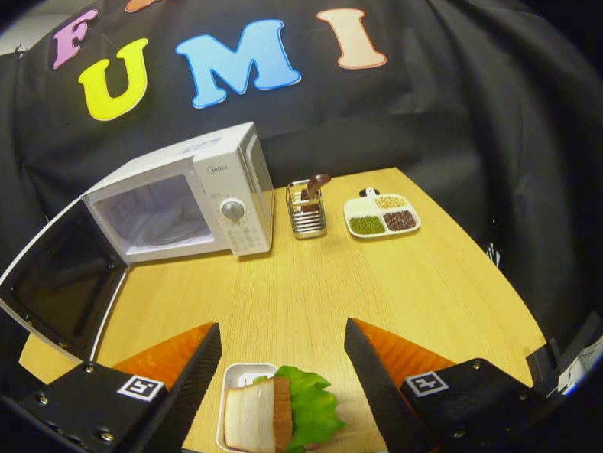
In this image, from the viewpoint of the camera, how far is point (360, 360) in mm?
115

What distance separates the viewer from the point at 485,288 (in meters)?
0.30

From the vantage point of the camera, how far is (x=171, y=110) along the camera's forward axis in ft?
2.00

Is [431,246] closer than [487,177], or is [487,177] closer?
[431,246]

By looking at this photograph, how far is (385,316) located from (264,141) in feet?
2.08

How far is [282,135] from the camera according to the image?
70.3 cm

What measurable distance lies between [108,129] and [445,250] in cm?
104.6

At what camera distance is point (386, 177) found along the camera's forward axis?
2.324ft

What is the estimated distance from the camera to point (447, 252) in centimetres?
39.0

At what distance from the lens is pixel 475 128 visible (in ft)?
2.01

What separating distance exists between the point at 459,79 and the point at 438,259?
2.350ft

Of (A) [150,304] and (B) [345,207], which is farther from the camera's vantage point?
(B) [345,207]

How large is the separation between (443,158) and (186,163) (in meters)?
0.79

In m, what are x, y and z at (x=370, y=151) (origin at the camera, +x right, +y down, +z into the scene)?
(0.229, -0.277, 0.747)

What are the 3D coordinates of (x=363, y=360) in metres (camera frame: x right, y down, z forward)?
(0.035, 0.081, 0.110)

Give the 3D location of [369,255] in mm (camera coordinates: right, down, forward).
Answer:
(124, 61, 431)

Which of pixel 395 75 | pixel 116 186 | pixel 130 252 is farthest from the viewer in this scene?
pixel 395 75

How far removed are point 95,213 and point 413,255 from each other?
66.6 centimetres

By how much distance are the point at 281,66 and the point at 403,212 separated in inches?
22.78

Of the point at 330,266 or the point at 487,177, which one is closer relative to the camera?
the point at 330,266

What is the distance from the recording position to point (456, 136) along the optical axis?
27.19 inches

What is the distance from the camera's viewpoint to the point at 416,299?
1.073ft

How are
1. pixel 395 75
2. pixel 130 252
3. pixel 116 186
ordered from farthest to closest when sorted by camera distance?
pixel 395 75 > pixel 130 252 > pixel 116 186
